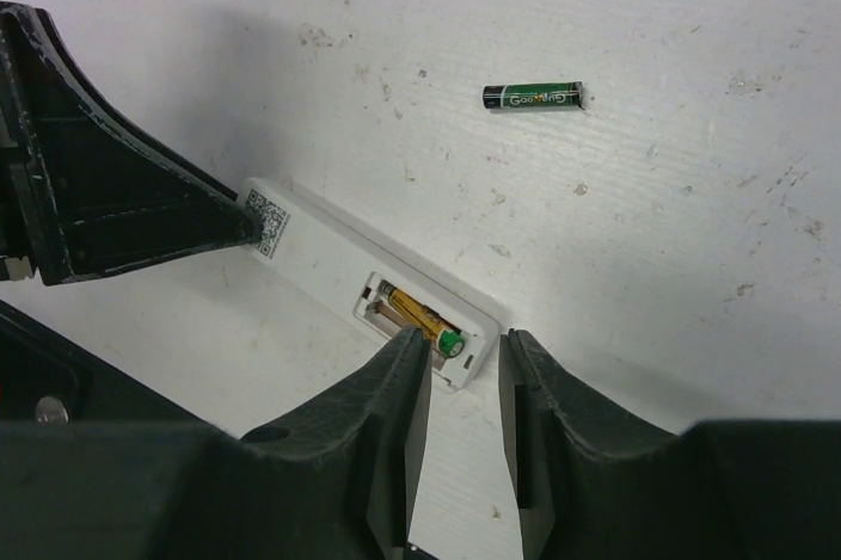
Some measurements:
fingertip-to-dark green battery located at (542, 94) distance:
0.121 m
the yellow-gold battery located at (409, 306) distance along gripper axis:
0.055 m
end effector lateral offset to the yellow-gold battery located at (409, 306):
0.026 m to the left
